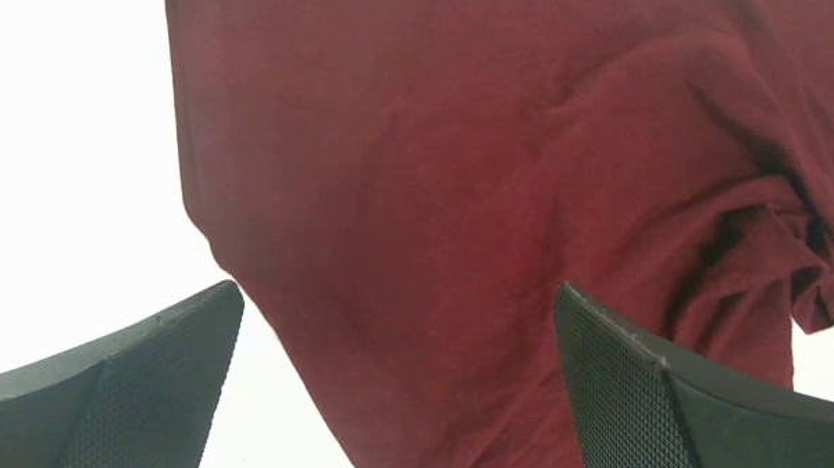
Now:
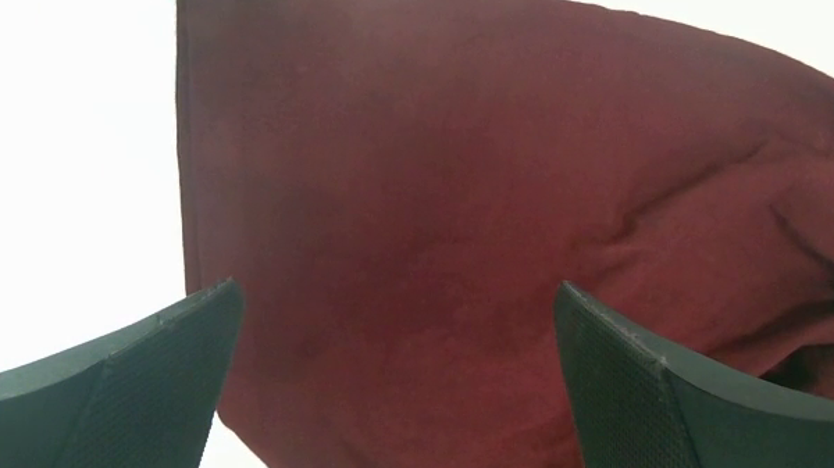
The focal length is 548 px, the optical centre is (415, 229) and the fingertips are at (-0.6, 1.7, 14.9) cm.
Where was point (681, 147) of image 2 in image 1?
[604, 27]
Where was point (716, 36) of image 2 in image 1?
out of view
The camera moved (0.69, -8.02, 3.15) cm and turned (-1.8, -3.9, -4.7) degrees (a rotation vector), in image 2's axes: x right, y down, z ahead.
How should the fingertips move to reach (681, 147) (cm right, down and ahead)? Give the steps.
In image 1: (604, 27)
Lens distortion: small
Corrected for the turn = (604, 27) rotated by (1.8, 3.9, 4.7) degrees = (667, 20)
Parallax in y = 20 − 147 = -127 px
Pixels from centre = 20 − 229 = -209 px
Depth = (focal length × move down − pixels from centre × move ahead) ÷ parallax = (548 × (-8.02) − (-209) × 3.15) ÷ (-127) = (-4394.96 − (-658.35)) ÷ (-127) = -3736.61 ÷ (-127) = 29.4 cm
Right of the camera ≈ 14.4 cm
Down from the camera ≈ -4.5 cm
Offset = (right, down, depth) − fingertips = (14.4, -4.5, 29.4) − (-0.6, 1.7, 14.9) = (15.0, -6.2, 14.5) cm
Between the fingers? no
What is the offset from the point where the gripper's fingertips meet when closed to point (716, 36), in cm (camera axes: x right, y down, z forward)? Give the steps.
In image 1: out of view, so can't triangulate
Estimated depth ≈ 28.3 cm
Right of the camera ≈ 15.7 cm
Down from the camera ≈ -10.1 cm
Offset = (right, down, depth) − fingertips = (15.7, -10.1, 28.3) − (-0.6, 1.7, 14.9) = (16.3, -11.8, 13.4) cm
Between the fingers? no
